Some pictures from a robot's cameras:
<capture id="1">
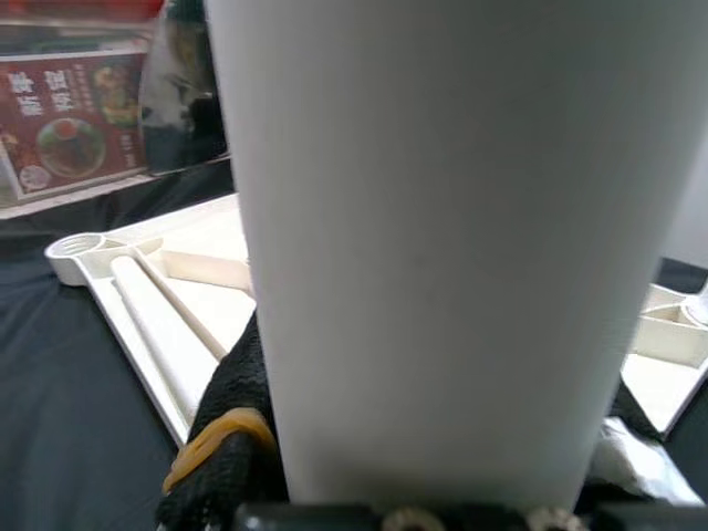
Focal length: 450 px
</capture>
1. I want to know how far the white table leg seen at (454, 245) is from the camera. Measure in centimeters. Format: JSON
{"answer_cm": 4.5}
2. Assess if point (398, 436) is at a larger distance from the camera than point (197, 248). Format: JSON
{"answer": false}
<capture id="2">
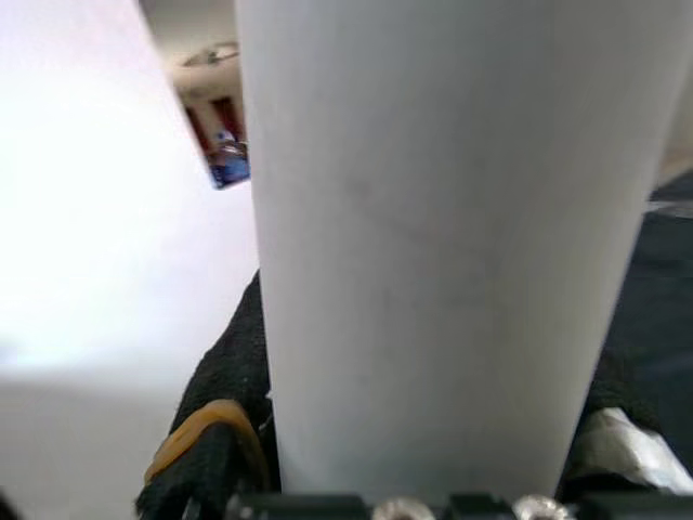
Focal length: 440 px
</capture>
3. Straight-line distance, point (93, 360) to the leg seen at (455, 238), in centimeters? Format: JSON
{"answer_cm": 93.3}
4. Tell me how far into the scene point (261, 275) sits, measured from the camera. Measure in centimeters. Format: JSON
{"answer_cm": 6.3}
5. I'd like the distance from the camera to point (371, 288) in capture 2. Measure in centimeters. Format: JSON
{"answer_cm": 5.2}
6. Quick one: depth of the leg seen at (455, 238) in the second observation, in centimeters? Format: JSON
{"answer_cm": 4.7}
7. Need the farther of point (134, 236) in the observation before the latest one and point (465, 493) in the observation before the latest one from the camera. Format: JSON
{"answer": "point (134, 236) in the observation before the latest one"}
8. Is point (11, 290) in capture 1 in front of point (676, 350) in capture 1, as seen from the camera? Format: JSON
{"answer": false}
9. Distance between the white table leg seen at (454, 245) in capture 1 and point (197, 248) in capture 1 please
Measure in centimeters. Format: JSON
{"answer_cm": 42.8}
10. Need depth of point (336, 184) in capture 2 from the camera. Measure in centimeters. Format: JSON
{"answer_cm": 4.8}
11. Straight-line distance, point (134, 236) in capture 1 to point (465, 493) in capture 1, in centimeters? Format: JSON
{"answer_cm": 47.2}
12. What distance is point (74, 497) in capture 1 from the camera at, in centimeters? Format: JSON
{"answer_cm": 25.2}
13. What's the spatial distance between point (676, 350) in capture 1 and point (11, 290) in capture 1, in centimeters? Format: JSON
{"answer_cm": 57.5}
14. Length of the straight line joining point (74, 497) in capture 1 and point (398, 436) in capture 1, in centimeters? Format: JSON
{"answer_cm": 27.7}
